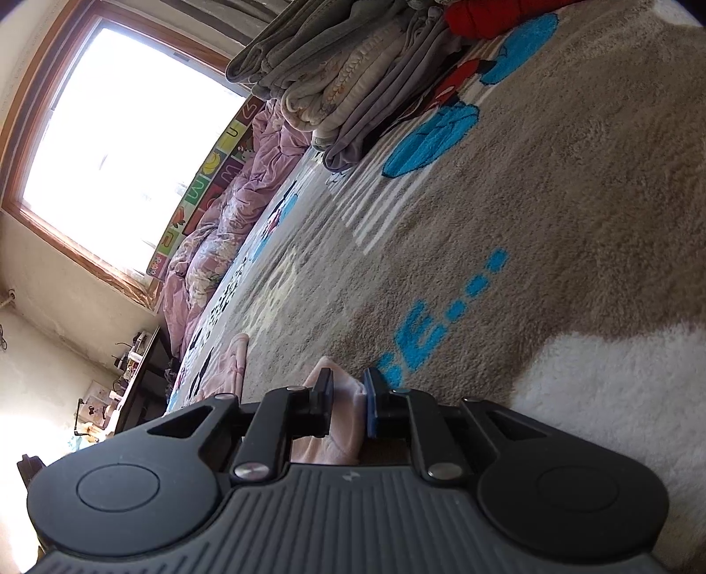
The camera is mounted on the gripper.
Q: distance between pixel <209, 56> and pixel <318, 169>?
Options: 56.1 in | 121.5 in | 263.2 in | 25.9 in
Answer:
56.1 in
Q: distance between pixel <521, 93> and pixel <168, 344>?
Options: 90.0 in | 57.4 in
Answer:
90.0 in
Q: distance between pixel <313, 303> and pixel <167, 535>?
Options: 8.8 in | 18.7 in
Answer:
8.8 in
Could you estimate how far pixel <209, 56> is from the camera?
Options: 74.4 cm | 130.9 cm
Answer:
130.9 cm
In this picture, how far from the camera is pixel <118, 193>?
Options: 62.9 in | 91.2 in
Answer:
62.9 in
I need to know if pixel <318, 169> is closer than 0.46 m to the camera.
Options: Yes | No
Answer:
No
